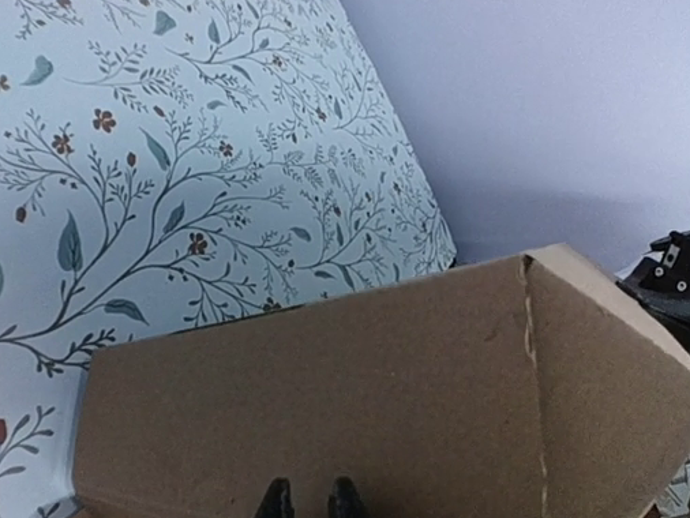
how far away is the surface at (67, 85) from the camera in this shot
Looks like 22.3 centimetres.

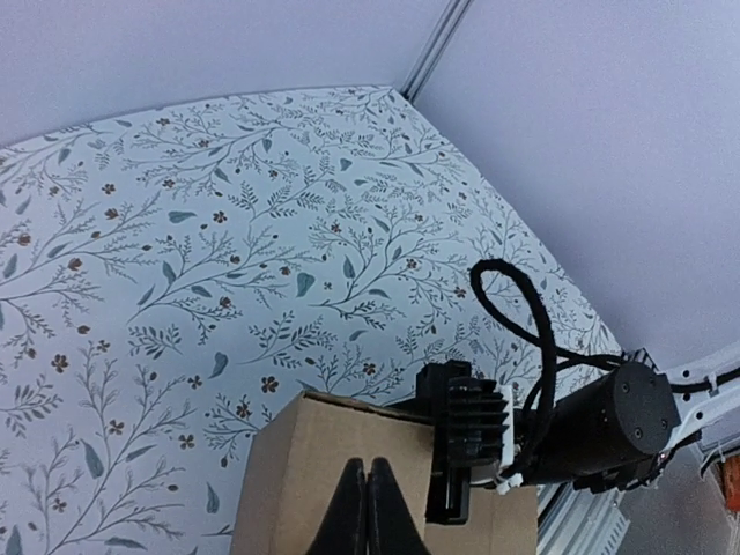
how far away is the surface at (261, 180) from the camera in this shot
Looks like 48.3 centimetres.

